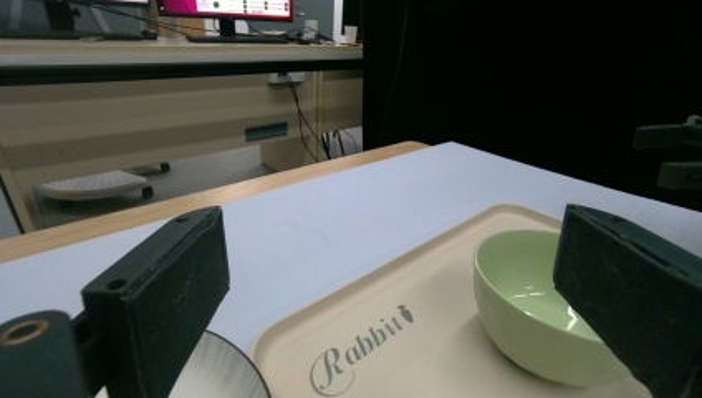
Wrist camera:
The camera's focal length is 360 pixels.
Question: From this vantage point, how far off is the spot at 535,305 (m)? Number only.
Answer: 0.292

Question: Which is the more faraway one, the spot at 681,108 or the spot at 449,136?
Answer: spot at 449,136

Question: How far from the camera would you say the spot at 14,169 is (m)? Number only.
Answer: 1.063

Question: between the spot at 247,332 and the spot at 131,15 which is further from camera
Answer: spot at 131,15

Question: What is the true 3D distance from the spot at 131,15 to the spot at 229,347 (m)? Number only.
Answer: 1.782

Question: Range to the spot at 229,347 (m)? Number only.
Answer: 0.216

